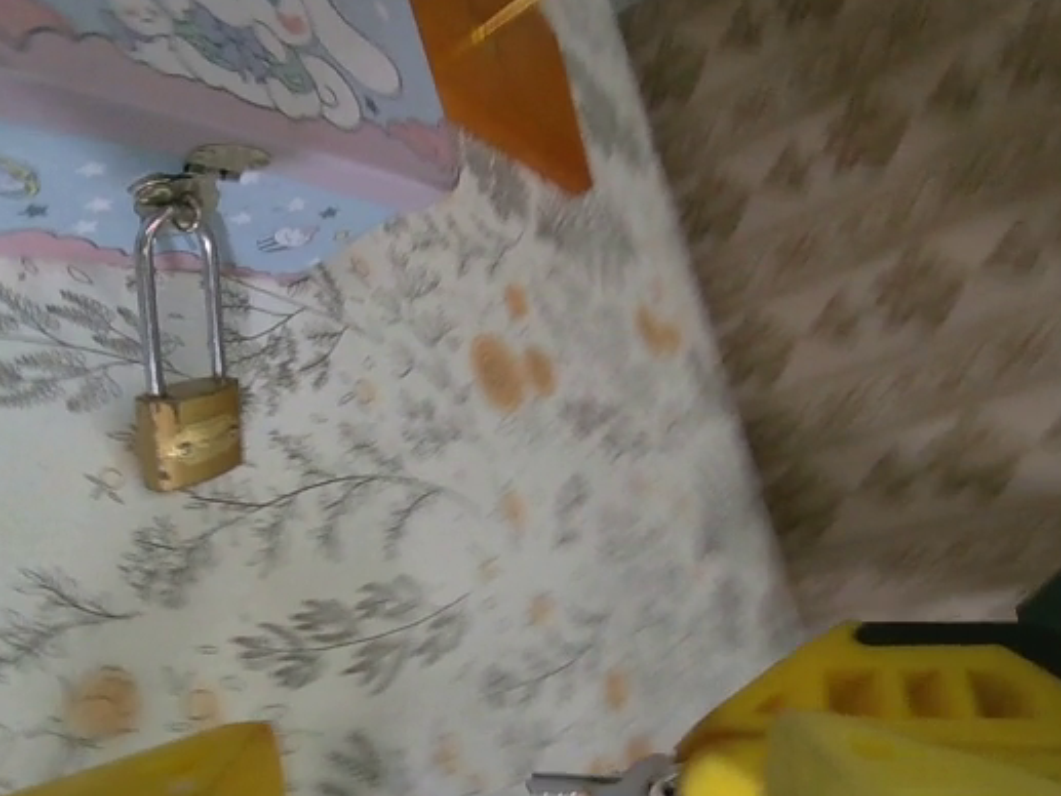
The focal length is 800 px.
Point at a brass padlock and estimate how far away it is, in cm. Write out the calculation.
Location: (187, 421)
Endpoints: (188, 195), (188, 485)
Apparent size = 485 - 195 = 290 px
Actual size ~ 7.5 cm
Depth = focal length * actual size / apparent size = 800 * 7.5 / 290 = 20.7 cm
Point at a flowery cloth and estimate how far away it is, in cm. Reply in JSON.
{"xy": [485, 563], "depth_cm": 33.3}
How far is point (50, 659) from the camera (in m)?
0.185
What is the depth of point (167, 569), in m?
0.216
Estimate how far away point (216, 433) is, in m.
0.220
